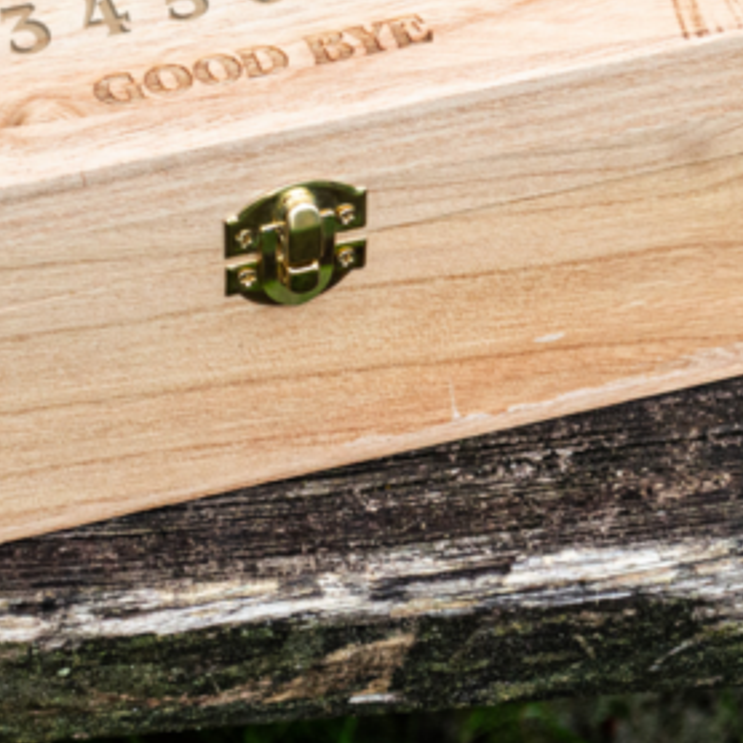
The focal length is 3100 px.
<question>The brass latch — depth?</question>
<answer>63.4 centimetres</answer>
<question>Estimate the real-world distance between the spot at (196, 185) and the wooden box @ (191, 89).</question>
<answer>1.9 centimetres</answer>
<question>How far back from the lens is the wooden box?</question>
<answer>62.8 centimetres</answer>
<question>How far does the spot at (14, 597) lie from the point of view of this shot?</question>
<answer>66.2 centimetres</answer>
<question>How far from the camera would you say the spot at (471, 207) is?</question>
<answer>65.6 centimetres</answer>
<question>How far is the spot at (196, 185) from me, looking through this camera?</question>
<answer>62.8 centimetres</answer>
<question>What's the distance from my viewpoint to the spot at (640, 519)?</question>
<answer>67.9 centimetres</answer>
